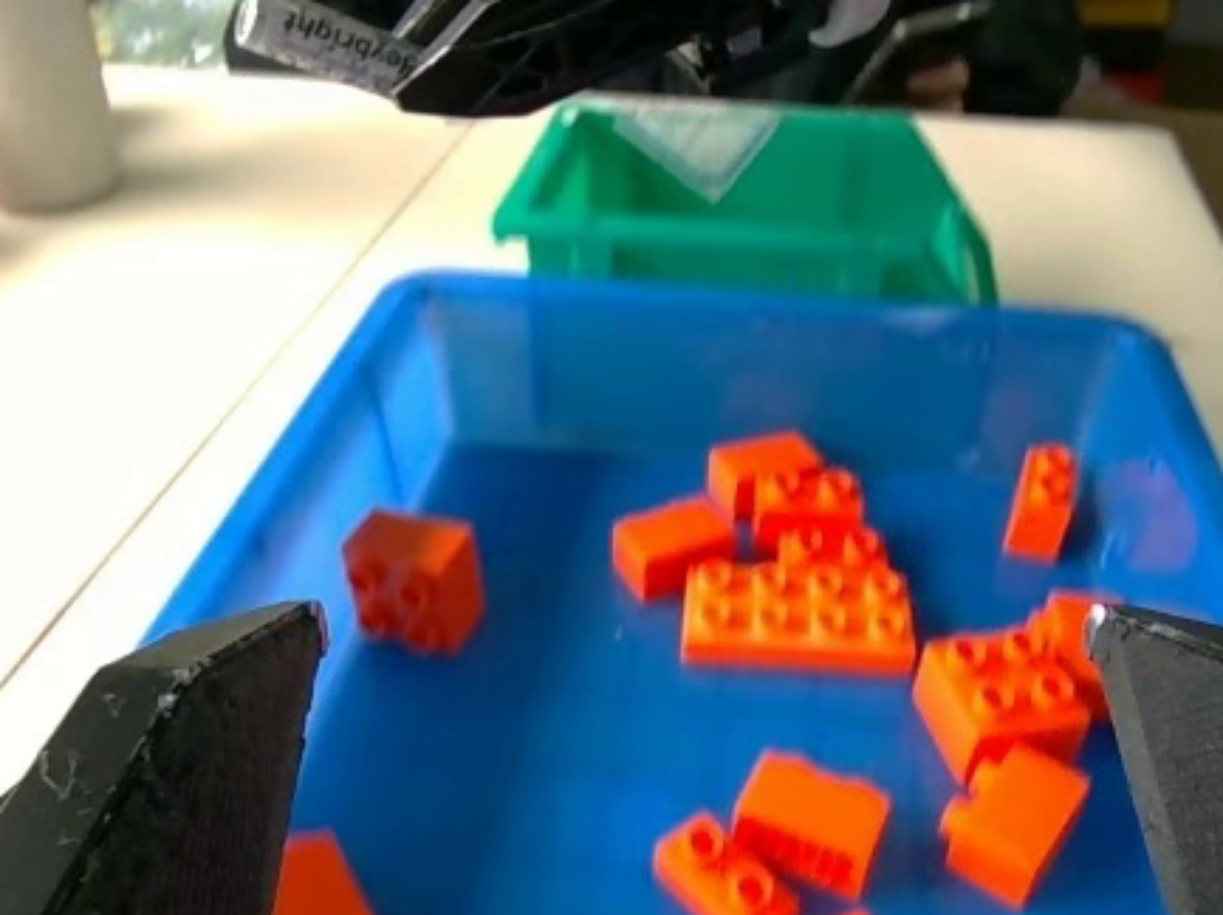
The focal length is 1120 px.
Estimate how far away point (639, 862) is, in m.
0.246
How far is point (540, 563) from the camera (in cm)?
32.4
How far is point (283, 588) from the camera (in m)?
0.260
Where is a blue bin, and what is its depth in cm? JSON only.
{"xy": [498, 783], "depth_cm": 26.2}
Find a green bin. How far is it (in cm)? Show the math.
Location: (843, 210)
Edge pixels: (514, 184), (965, 210)
Span in the image = sqrt((965 - 514)^2 + (210 - 184)^2) = 452 px
Real span: about 16.6 cm
Distance = focal length * real span / span in the image = 1120 * 16.6 / 452 = 41.1 cm
